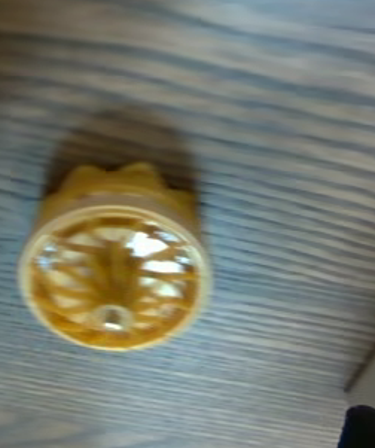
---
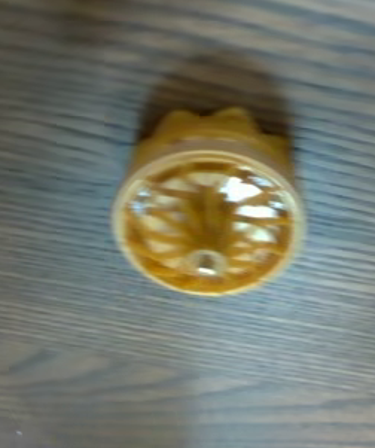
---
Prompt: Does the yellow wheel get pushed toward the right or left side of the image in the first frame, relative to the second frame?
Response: left

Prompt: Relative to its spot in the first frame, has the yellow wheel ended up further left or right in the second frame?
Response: right

